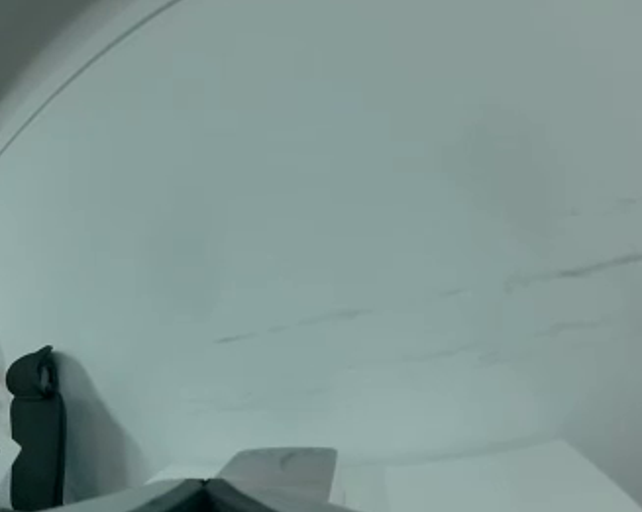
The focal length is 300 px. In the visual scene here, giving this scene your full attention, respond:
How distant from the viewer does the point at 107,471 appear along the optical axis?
0.58 metres

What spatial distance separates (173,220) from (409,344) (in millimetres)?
590

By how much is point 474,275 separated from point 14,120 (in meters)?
1.77

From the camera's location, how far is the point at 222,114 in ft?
2.29

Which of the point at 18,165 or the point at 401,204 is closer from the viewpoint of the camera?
the point at 401,204

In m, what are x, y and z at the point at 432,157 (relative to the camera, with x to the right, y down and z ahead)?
(0.225, -0.194, 0.625)

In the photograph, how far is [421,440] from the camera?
0.54 m

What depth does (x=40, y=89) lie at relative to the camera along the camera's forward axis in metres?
0.86

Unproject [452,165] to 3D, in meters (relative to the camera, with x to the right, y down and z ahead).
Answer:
(0.262, -0.179, 0.618)

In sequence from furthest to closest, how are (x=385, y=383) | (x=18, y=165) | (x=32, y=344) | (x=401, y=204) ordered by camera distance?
(x=18, y=165) > (x=32, y=344) > (x=401, y=204) > (x=385, y=383)

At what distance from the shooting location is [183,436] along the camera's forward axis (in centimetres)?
58.5

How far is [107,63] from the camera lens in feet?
2.63

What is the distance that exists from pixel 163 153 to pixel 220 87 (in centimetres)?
22.5

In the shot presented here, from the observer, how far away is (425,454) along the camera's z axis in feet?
1.74

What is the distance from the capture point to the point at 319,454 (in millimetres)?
443

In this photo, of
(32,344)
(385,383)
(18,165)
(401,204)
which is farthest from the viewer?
(18,165)

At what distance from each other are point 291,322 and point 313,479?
1.013 ft

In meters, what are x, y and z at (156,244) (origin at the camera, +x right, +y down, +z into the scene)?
(-0.401, -0.045, 0.669)

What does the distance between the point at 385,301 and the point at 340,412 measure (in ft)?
0.78

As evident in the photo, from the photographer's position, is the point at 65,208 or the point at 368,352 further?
the point at 65,208

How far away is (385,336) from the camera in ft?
1.91

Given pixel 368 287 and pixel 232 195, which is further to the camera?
pixel 232 195

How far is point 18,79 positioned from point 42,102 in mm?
446
